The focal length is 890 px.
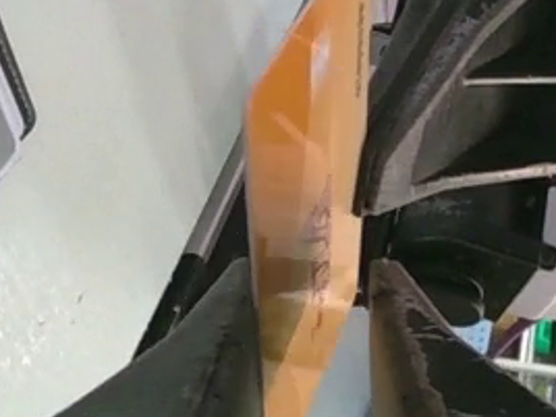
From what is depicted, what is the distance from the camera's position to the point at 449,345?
102mm

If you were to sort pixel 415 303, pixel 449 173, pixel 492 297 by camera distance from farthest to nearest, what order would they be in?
pixel 492 297
pixel 449 173
pixel 415 303

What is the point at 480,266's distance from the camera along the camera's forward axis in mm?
423

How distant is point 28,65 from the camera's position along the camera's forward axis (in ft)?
0.923

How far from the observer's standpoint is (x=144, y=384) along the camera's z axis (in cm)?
9.3

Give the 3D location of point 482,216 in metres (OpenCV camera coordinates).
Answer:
(0.100, 0.004, 0.430)

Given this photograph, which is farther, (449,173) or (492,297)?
(492,297)

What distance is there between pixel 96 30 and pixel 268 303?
8.43 inches

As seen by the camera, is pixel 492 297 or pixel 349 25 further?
pixel 492 297

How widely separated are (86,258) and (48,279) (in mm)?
24

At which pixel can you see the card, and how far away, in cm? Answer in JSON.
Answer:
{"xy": [308, 189], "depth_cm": 13.3}

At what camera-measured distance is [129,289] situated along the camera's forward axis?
14.41 inches

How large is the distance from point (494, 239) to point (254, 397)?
12.32 inches

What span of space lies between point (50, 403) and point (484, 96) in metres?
0.197

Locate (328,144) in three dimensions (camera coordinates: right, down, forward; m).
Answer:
(0.008, -0.010, 0.142)

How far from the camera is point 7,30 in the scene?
0.885ft

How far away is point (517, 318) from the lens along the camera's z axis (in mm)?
451

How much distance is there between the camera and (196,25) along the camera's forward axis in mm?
396
